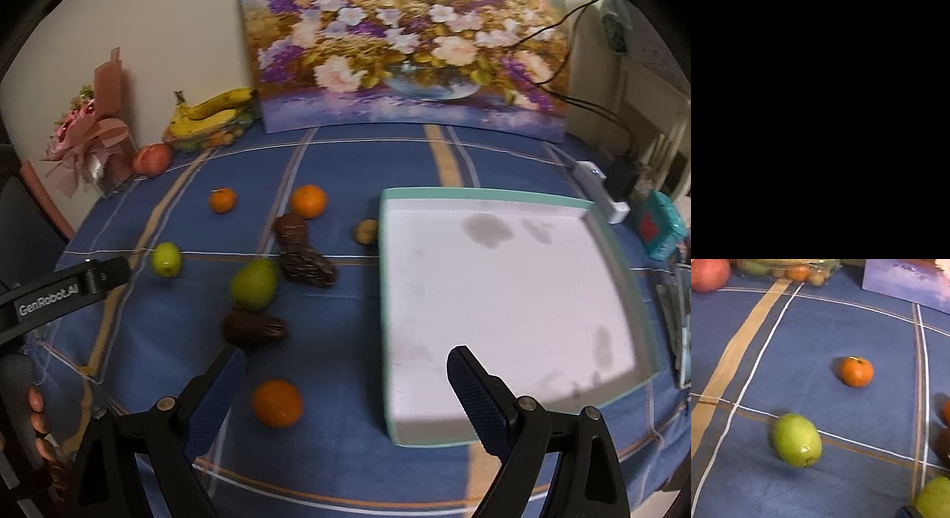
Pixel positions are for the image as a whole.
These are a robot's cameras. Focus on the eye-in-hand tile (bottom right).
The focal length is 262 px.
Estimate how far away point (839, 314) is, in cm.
34.1
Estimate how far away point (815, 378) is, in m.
0.283
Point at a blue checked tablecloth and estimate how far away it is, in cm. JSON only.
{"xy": [735, 511], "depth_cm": 21.4}
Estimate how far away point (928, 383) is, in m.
0.275
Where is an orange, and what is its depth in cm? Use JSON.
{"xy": [855, 371], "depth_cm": 26.0}
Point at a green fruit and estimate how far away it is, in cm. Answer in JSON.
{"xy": [796, 441], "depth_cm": 21.2}
